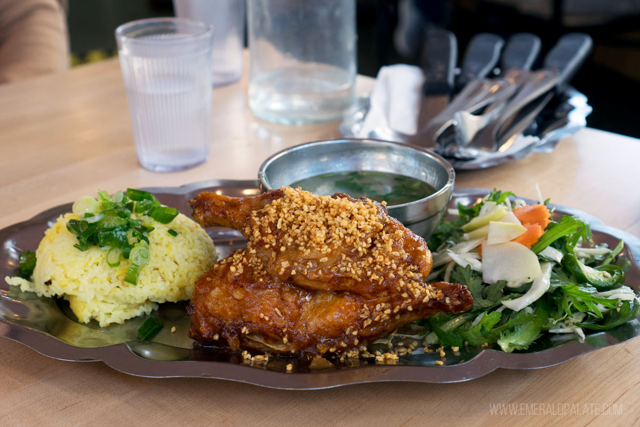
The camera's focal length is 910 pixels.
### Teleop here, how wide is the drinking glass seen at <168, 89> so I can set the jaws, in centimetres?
~6.3 centimetres

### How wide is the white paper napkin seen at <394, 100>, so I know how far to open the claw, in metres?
~0.045 metres

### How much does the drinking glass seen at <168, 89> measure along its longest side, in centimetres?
~11.4 centimetres

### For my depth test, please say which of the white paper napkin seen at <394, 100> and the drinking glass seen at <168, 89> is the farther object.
the white paper napkin

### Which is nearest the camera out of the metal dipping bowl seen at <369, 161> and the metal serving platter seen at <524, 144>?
the metal dipping bowl

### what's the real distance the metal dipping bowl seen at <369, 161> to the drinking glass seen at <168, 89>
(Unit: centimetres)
~17.0 centimetres

